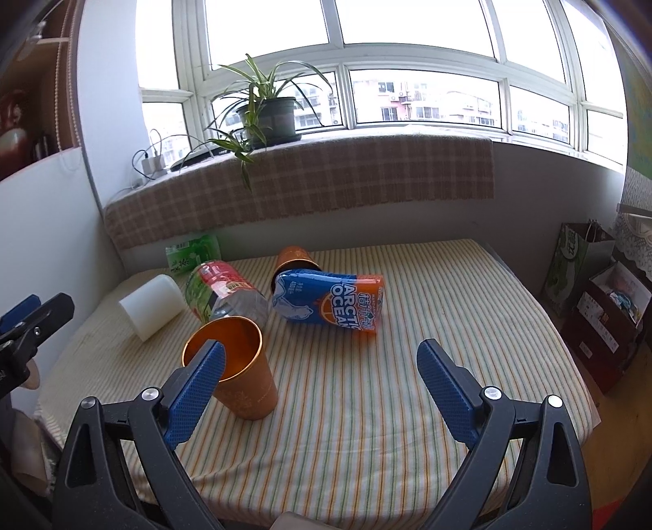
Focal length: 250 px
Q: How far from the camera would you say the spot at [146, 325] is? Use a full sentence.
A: The distance from the camera to the spot at [146, 325] comes out to 28.9 centimeters.
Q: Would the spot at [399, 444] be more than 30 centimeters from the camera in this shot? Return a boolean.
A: False
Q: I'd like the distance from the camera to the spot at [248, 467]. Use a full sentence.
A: In this image, the depth of the spot at [248, 467] is roughly 15.9 centimeters.
